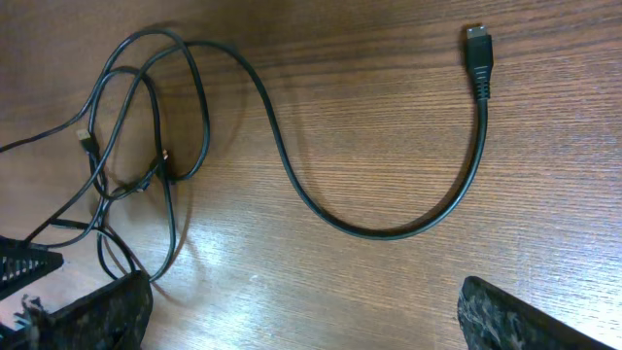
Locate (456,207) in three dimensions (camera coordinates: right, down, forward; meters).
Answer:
(0.101, 0.023, 0.215)

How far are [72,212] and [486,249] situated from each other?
52.0 cm

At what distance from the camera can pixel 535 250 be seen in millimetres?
196

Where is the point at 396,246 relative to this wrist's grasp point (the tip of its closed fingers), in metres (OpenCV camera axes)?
(0.066, 0.020, 0.142)

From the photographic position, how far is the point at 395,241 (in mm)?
237

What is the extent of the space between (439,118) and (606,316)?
151mm

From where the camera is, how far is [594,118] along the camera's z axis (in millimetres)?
176

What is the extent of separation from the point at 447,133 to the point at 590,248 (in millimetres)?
104

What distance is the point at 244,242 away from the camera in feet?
1.005

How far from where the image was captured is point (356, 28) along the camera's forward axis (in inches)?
9.23

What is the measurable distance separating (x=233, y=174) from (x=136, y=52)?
0.192 m

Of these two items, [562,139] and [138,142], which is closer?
[562,139]

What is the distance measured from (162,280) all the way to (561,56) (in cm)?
41.9

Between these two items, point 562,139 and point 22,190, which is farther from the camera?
point 22,190

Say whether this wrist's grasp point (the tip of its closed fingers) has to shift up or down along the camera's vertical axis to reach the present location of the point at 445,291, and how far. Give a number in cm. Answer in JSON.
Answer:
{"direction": "down", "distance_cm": 4.8}

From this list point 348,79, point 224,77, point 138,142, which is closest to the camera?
point 348,79

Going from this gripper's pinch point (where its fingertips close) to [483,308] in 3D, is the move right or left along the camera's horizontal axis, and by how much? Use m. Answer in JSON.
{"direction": "right", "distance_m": 0.046}

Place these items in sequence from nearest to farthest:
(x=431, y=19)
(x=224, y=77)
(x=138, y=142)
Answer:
(x=431, y=19), (x=224, y=77), (x=138, y=142)

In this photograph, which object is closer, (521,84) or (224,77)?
(521,84)

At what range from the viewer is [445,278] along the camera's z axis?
222mm

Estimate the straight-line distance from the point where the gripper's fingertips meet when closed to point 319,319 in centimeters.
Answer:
20.3

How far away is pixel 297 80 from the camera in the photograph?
0.262 metres

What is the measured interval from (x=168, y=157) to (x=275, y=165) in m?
0.141

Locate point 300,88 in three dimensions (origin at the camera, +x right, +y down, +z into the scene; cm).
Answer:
(-0.6, -7.0, 26.1)

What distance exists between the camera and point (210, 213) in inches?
12.74

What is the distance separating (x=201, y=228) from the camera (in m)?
0.332

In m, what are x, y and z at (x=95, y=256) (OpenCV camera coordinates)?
(-0.296, 0.114, 0.435)
